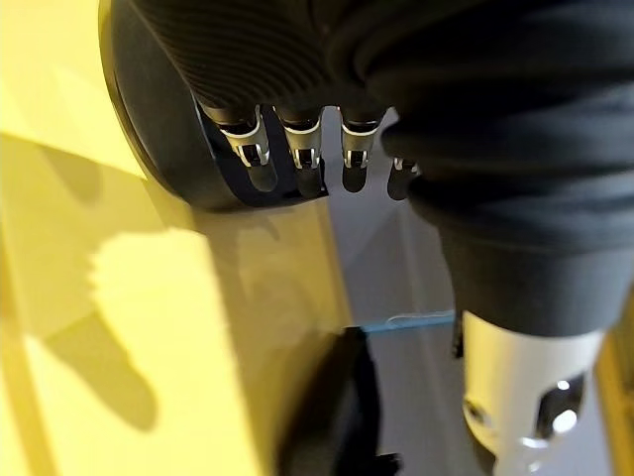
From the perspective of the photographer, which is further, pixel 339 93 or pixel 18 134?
pixel 18 134

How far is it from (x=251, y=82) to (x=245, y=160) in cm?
7.2

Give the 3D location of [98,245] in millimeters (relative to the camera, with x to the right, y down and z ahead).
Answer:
(-106, -5, 147)

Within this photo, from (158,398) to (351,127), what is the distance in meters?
0.16

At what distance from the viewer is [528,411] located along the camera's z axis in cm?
6.3

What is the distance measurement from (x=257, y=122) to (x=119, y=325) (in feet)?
0.38

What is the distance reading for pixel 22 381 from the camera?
0.372ft

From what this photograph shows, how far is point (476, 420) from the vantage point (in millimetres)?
70

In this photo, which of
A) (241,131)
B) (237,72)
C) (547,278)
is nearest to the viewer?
(547,278)

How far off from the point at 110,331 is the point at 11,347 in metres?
0.04

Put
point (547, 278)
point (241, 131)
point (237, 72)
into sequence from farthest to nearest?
point (241, 131) → point (237, 72) → point (547, 278)

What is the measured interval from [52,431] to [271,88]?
149 millimetres

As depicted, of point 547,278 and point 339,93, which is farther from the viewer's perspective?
point 339,93

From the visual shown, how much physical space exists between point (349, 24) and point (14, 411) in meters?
0.16

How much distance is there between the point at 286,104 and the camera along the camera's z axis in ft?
0.28

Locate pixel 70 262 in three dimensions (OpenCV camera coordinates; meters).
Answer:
(-0.110, 0.003, 0.135)

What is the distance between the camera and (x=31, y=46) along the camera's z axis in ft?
0.44

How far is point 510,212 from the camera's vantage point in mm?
50

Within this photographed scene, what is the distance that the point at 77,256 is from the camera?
5.44 inches

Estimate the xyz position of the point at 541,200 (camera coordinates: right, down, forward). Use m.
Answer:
(0.034, -0.009, 0.049)

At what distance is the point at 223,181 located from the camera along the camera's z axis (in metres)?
0.19

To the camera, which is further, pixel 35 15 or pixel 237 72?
pixel 35 15

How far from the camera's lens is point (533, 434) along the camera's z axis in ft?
0.21
